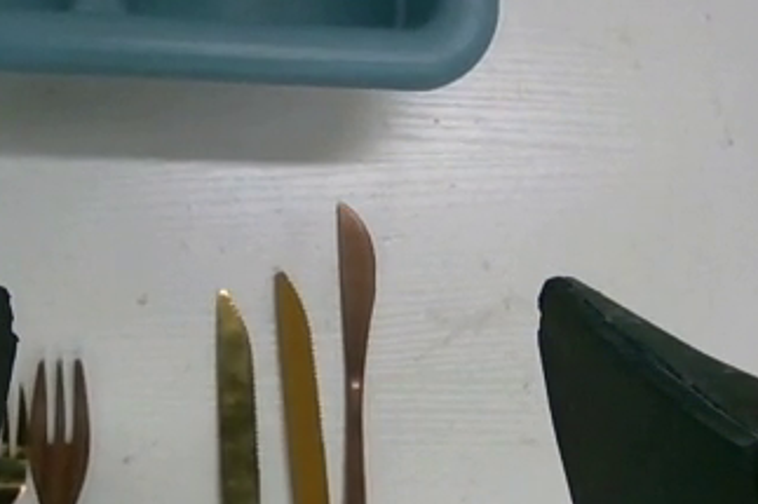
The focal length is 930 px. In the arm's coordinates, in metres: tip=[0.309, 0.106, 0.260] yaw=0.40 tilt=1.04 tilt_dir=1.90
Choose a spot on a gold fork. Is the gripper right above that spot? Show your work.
Gold fork: at (8, 493)
Spot straight below the gripper: (229, 320)
Error right in the picture ≈ -0.087 m
Error up in the picture ≈ -0.066 m
Picture right, in the arm's axes = (cos(yaw), sin(yaw)) = (cos(0.40), sin(0.40)) = (0.921, 0.389)
Picture up, in the arm's axes = (-sin(yaw), cos(yaw)) = (-0.389, 0.921)
Move = error right * picture right + error up * picture up = -0.087 * (0.921, 0.389) + (-0.066) * (-0.389, 0.921) = (-0.054, -0.095) m
Target = tip + move = (0.309, 0.106) + (-0.054, -0.095) = (0.255, 0.011) m
Length of the move = sqrt((-0.054)^2 + (-0.095)^2) = 0.109 m
Lined up (within 0.02 m)? 0.109 >= 0.02, so no
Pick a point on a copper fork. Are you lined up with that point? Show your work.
Copper fork: at (59, 458)
Spot straight below the gripper: (229, 320)
Error right in the picture ≈ -0.067 m
Error up in the picture ≈ -0.053 m
Picture right, in the arm's axes = (cos(yaw), sin(yaw)) = (cos(0.40), sin(0.40)) = (0.921, 0.389)
Picture up, in the arm's axes = (-sin(yaw), cos(yaw)) = (-0.389, 0.921)
Move = error right * picture right + error up * picture up = -0.067 * (0.921, 0.389) + (-0.053) * (-0.389, 0.921) = (-0.041, -0.075) m
Target = tip + move = (0.309, 0.106) + (-0.041, -0.075) = (0.268, 0.031) m
Length of the move = sqrt((-0.041)^2 + (-0.075)^2) = 0.085 m
Lined up (within 0.02 m)? 0.085 >= 0.02, so no
